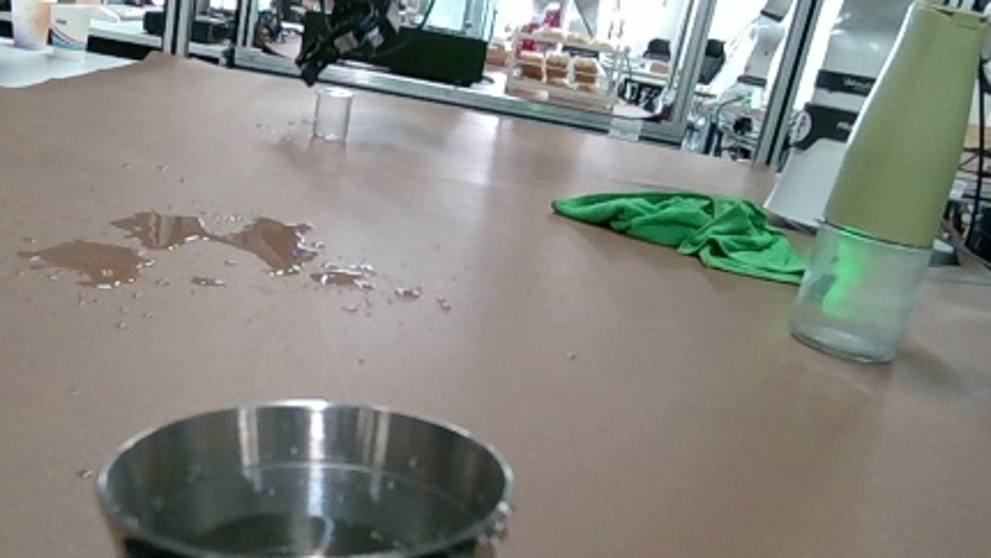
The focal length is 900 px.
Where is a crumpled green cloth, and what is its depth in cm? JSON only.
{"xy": [685, 229], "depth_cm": 85.6}
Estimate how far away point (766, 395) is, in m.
0.51
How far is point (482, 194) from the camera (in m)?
0.94
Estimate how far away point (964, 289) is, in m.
0.90
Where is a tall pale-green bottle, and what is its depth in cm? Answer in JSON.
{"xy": [890, 169], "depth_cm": 57.3}
